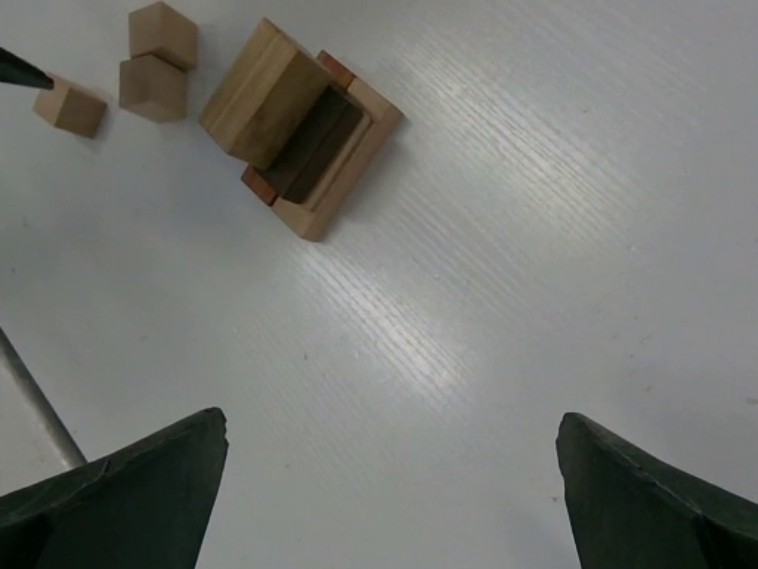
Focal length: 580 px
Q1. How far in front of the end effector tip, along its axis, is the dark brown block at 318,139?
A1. 18.8 cm.

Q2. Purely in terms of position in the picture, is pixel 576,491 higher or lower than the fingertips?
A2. Lower.

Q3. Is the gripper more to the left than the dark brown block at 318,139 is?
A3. nope

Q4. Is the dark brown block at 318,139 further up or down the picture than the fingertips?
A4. Up.

